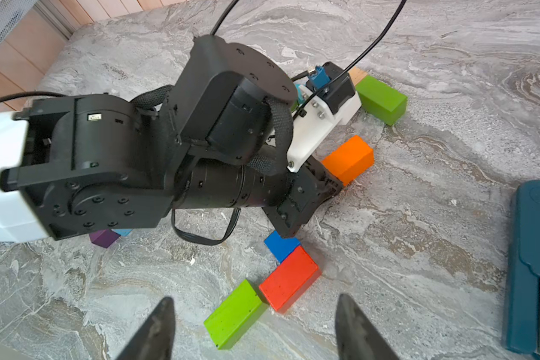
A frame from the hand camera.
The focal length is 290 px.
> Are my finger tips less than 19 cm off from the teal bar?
no
